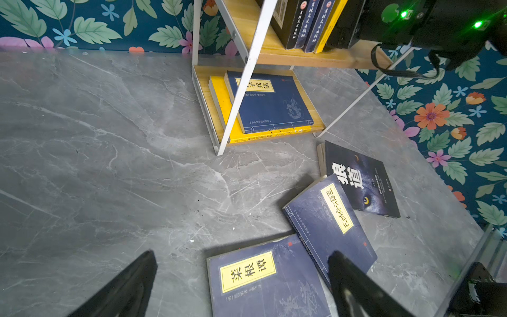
sideways and vertical correction to aim the gripper at the navy book located at (264,281)?
1. left: 31 mm, up: 190 mm 2. left: 31 mm, down: 190 mm 3. right: 31 mm, up: 190 mm 4. right: 31 mm, down: 190 mm
Answer:
4
How deep is the navy book located at (264,281) relative to the fingertips, in the gripper's pointing direction?
1. 101 mm 2. 57 mm 3. 18 mm 4. 32 mm
Answer:
1
quick check: the yellow book located at (217,83) left or right of the tool tip
1. right 2. left
Answer:
2
